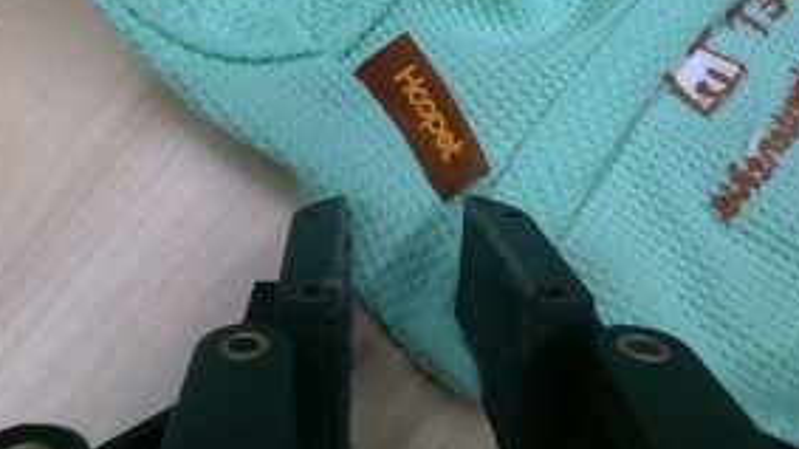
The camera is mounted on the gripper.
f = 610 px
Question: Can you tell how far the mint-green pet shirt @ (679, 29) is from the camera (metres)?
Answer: 0.110 m

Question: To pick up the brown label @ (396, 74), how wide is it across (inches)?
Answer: 0.4 in

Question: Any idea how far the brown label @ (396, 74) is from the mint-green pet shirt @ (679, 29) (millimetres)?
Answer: 53 mm

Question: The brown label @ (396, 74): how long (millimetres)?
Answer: 28 mm

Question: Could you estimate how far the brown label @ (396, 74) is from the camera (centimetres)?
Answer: 10.4 cm

